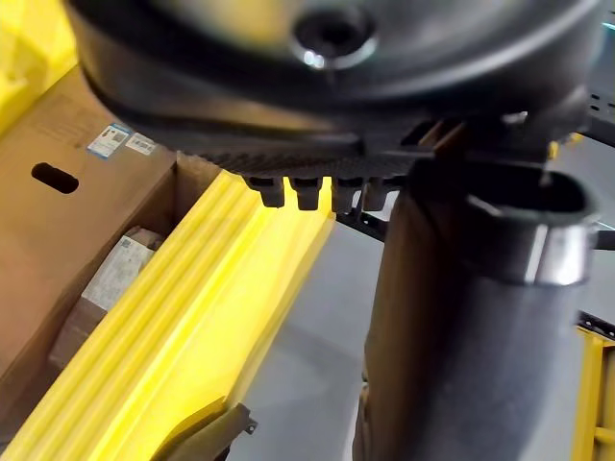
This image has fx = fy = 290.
**Question:** Between the point at (390, 277) and the point at (242, 174), which is further from where the shot was taken? Use a full sentence.
**Answer:** Given the point at (242, 174) and the point at (390, 277), the farther one from the lens is the point at (242, 174).

**Question:** how far away is the point at (533, 159) from the point at (269, 141)
A rough figure will do. Use a full sentence.
**Answer:** The distance separating the point at (269, 141) and the point at (533, 159) is roughly 5 cm.

**Question:** Ranking the point at (321, 168) and the point at (292, 93) by distance from the camera, which comes out farther? Use a full sentence.
**Answer:** Ranking the point at (321, 168) and the point at (292, 93) by depth, the farther comes out as the point at (321, 168).

**Question:** Distance of the point at (491, 341) from the lens? A rough figure will do. Use a full sentence.
**Answer:** The depth of the point at (491, 341) is 5 cm.

**Question:** How far into the scene is the point at (269, 141), counting from the camera? A rough figure will do. Use a full sentence.
**Answer:** The depth of the point at (269, 141) is 5 cm.

**Question:** Estimate the distance from the camera to the point at (533, 159). A rough figure will do. Use a full sentence.
**Answer:** From where the picture was taken, the point at (533, 159) is about 5 cm away.

